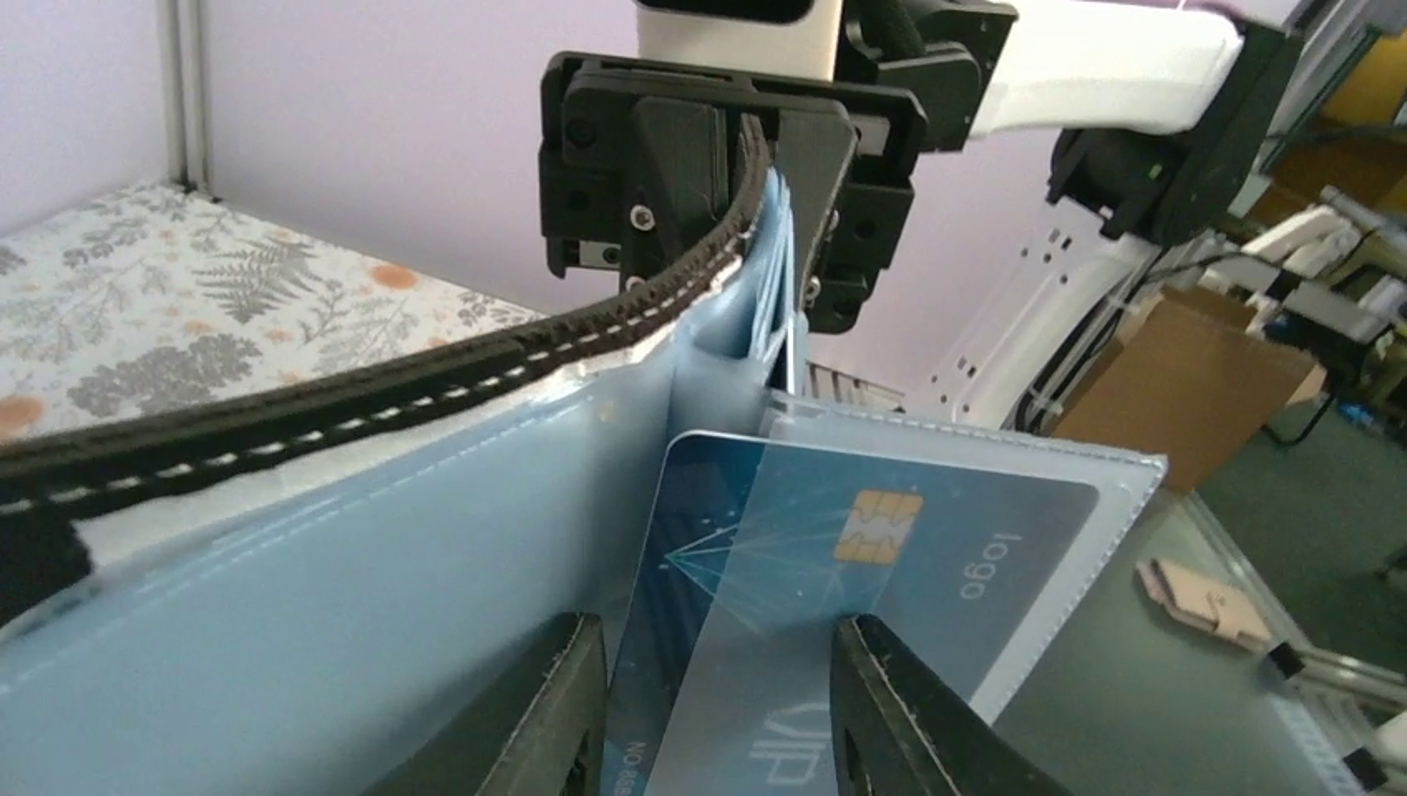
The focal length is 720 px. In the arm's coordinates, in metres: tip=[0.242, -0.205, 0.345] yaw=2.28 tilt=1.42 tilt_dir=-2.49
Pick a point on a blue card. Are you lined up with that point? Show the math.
Blue card: pixel (863, 548)
Going straight down, the gripper lands at: (720, 655)
Error right in the image ≈ 0.012 m
Error up in the image ≈ 0.004 m
Image right, in the arm's axes = (cos(yaw), sin(yaw)) = (cos(2.28), sin(2.28)) = (-0.651, 0.759)
Image up, in the arm's axes = (-sin(yaw), cos(yaw)) = (-0.759, -0.651)
Move = error right × image right + error up × image up = 0.012 × (-0.651, 0.759) + 0.004 × (-0.759, -0.651) = (-0.011, 0.007) m
Goal = tip + move = (0.242, -0.205) + (-0.011, 0.007) = (0.231, -0.198) m
Distance to move = √((-0.011)² + 0.007²) = 0.013 m
Lined up (within 0.02 m)? 0.013 < 0.02, so yes
